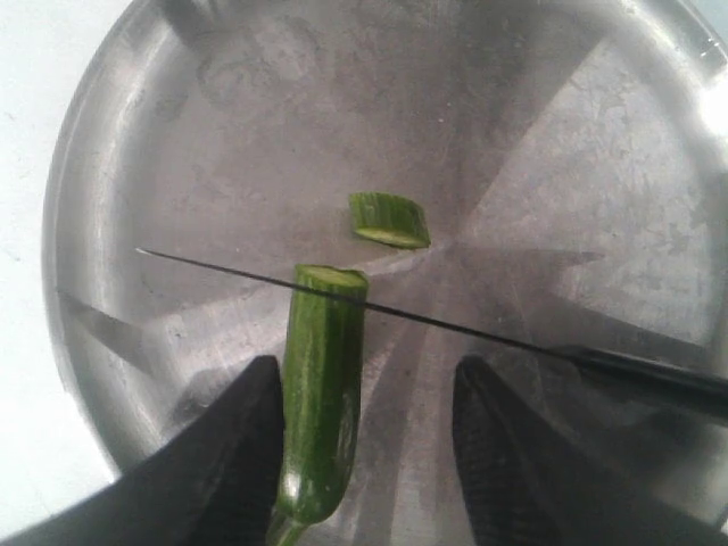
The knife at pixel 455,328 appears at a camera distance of 8 inches.
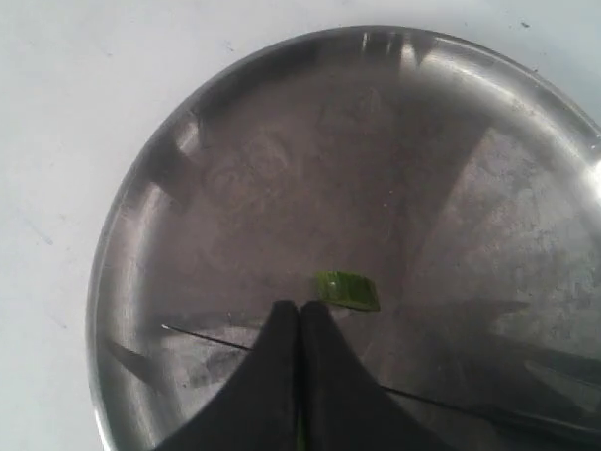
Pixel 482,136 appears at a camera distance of 10 inches.
